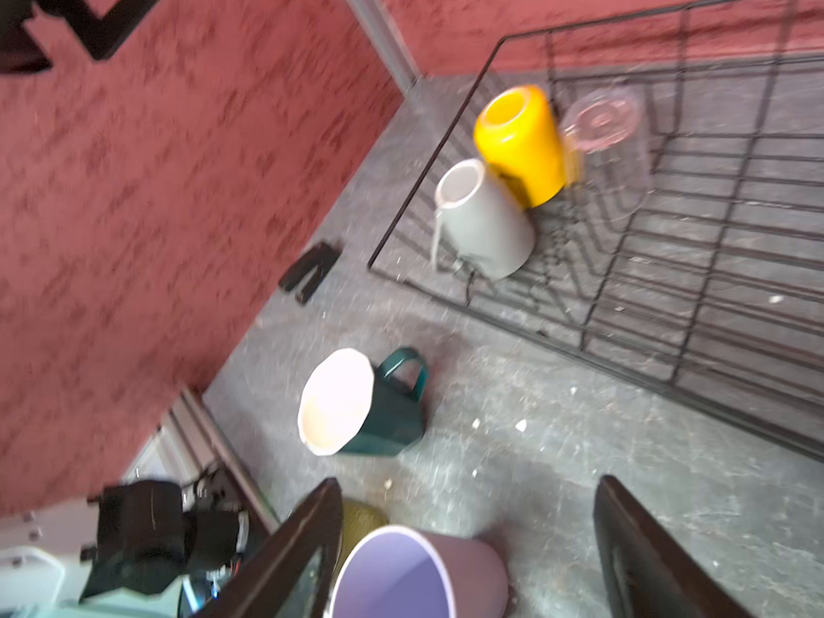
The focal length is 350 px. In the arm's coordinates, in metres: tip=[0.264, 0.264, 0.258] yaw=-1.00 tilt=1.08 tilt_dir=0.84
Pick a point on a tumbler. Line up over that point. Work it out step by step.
Tumbler: pixel (402, 572)
Spot straight below the gripper: (596, 523)
Offset right in the image ≈ -0.135 m
Offset up in the image ≈ -0.031 m
Image right, in the arm's axes = (cos(yaw), sin(yaw)) = (cos(-1.00), sin(-1.00)) = (0.540, -0.841)
Image up, in the arm's axes = (-sin(yaw), cos(yaw)) = (0.841, 0.540)
Move = offset right × image right + offset up × image up = -0.135 × (0.540, -0.841) + (-0.031) × (0.841, 0.540) = (-0.099, 0.097) m
Target = tip + move = (0.264, 0.264) + (-0.099, 0.097) = (0.165, 0.361) m
Length of the move = √((-0.099)² + 0.097²) = 0.139 m
Lined up already (within 0.02 m)? 0.139 ≥ 0.02, so no
